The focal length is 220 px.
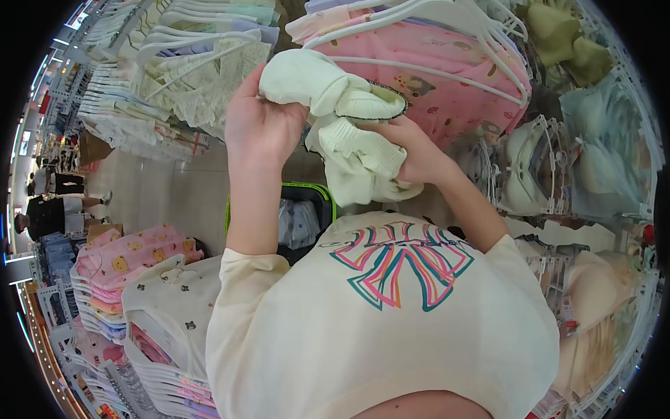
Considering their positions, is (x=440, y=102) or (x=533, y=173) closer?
(x=440, y=102)

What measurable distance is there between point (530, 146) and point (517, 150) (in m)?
0.056

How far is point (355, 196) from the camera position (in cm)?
27.0

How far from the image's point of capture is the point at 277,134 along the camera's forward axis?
17.6 cm

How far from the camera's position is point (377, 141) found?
0.181m

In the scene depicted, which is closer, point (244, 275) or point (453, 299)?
point (453, 299)

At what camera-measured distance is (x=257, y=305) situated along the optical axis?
0.665ft

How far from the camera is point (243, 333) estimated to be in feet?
0.551

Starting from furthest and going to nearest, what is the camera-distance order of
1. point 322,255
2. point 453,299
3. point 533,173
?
point 533,173, point 322,255, point 453,299

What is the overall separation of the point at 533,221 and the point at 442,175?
3.355 feet

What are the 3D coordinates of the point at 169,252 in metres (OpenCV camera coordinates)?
(-0.759, 0.188, 0.776)

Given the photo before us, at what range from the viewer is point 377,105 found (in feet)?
0.484

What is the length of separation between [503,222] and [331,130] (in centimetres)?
30.7

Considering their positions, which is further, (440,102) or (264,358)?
(440,102)

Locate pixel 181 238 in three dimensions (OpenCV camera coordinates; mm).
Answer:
(-787, 137, 912)

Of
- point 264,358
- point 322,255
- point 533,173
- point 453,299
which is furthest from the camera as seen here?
point 533,173

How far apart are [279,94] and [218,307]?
0.734 feet

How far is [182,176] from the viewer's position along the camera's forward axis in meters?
1.522

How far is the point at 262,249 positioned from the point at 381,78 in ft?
1.111

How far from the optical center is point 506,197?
1.826 feet

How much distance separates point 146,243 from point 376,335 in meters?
1.042

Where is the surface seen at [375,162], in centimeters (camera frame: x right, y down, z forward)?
(3.7, -4.3, 19.5)

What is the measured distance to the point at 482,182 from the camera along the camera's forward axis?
2.675 ft
